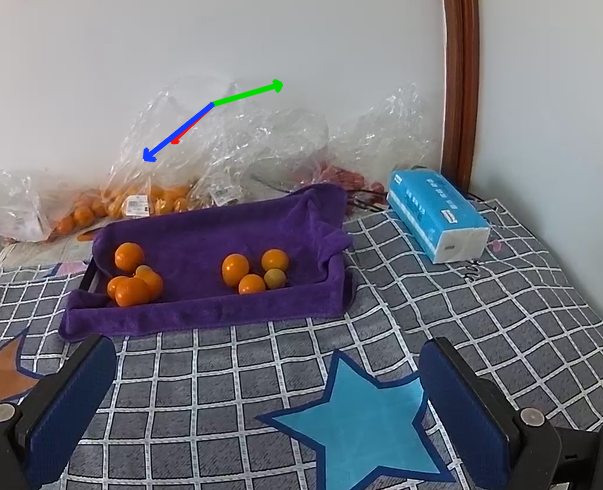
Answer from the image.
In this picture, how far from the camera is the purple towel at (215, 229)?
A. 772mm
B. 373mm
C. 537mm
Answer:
C
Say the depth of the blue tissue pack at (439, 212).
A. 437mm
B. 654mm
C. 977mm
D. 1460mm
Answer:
A
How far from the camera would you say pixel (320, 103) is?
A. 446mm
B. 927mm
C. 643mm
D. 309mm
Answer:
C
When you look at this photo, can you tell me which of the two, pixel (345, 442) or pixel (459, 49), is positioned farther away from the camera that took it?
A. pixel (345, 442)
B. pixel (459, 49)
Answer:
B
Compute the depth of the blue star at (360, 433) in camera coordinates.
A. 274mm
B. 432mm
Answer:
A
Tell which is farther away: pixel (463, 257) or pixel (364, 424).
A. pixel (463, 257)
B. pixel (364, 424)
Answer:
A
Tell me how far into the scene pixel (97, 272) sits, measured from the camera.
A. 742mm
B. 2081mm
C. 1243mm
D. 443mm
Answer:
D
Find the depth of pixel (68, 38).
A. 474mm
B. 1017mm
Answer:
A
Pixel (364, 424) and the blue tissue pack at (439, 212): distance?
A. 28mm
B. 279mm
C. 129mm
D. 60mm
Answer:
B
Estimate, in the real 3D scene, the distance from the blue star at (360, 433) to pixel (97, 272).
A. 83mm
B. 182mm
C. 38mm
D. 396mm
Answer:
D
